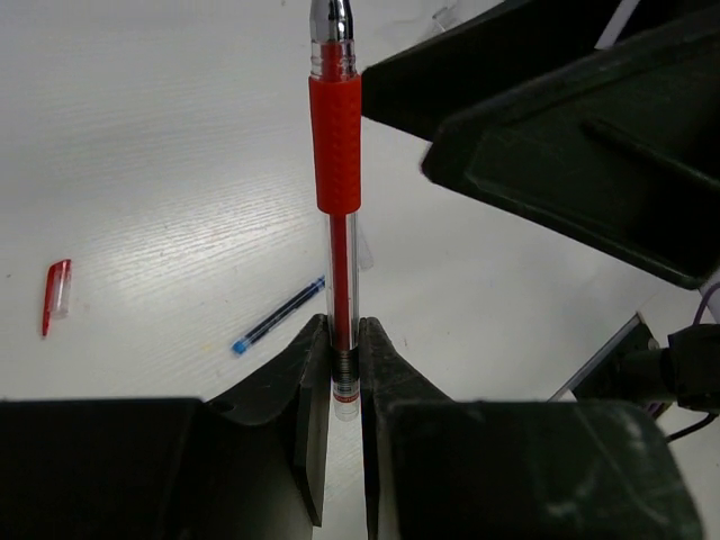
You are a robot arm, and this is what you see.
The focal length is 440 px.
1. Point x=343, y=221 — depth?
approx. 10.4 cm
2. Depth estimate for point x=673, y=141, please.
approx. 10.4 cm
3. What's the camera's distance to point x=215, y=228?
approx. 35.0 cm
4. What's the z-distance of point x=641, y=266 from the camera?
approx. 11.2 cm
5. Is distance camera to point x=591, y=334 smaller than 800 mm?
yes
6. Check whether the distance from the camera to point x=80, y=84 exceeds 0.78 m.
no
